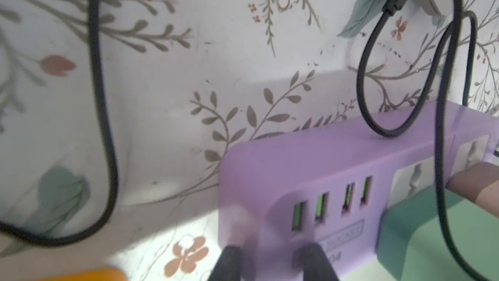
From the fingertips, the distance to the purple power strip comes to 3 cm.
